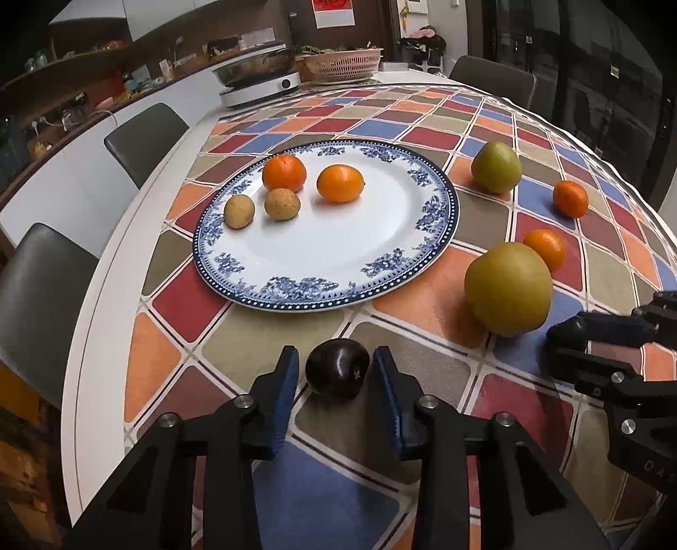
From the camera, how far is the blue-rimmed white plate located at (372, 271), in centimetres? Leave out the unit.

14.8

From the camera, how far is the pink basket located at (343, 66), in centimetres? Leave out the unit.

50.9

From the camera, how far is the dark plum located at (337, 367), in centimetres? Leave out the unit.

10.5

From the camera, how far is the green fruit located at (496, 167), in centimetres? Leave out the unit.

16.8

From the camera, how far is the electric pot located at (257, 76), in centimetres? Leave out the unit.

51.1

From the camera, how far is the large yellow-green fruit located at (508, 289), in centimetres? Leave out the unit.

9.7

